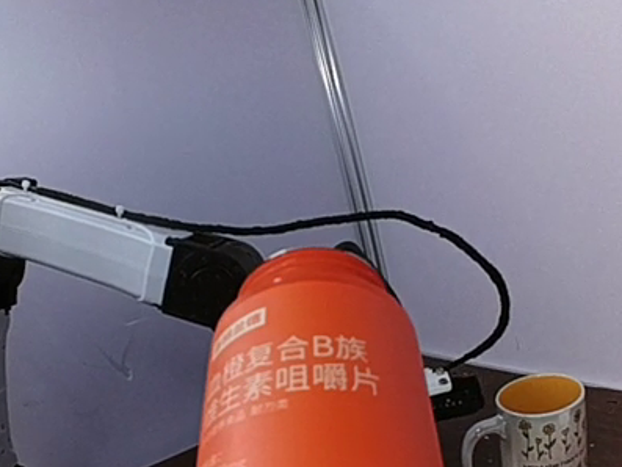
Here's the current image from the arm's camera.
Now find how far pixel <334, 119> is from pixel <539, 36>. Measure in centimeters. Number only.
46.1

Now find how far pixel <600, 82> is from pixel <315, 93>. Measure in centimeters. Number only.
55.2

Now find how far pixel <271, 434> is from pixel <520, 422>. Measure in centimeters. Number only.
41.1

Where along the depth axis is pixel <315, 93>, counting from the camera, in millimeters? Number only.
1006

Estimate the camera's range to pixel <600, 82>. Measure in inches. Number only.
23.2

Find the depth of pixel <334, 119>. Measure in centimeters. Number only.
102.1

